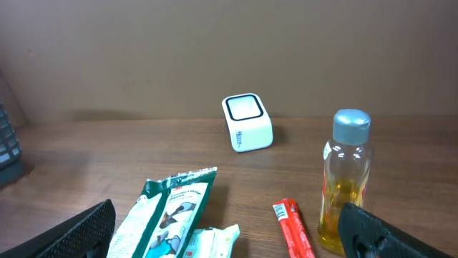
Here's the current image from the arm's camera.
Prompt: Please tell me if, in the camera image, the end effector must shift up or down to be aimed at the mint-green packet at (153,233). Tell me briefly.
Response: Needs to go down.

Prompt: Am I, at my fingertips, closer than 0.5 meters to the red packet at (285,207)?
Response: Yes.

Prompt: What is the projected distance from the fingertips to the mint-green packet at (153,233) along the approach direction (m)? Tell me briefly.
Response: Estimated 0.138 meters.

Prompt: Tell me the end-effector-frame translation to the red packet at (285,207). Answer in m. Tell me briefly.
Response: It's 0.080 meters right, 0.162 meters down and 0.176 meters forward.

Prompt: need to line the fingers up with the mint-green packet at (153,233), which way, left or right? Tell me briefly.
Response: Left, judging by the image.

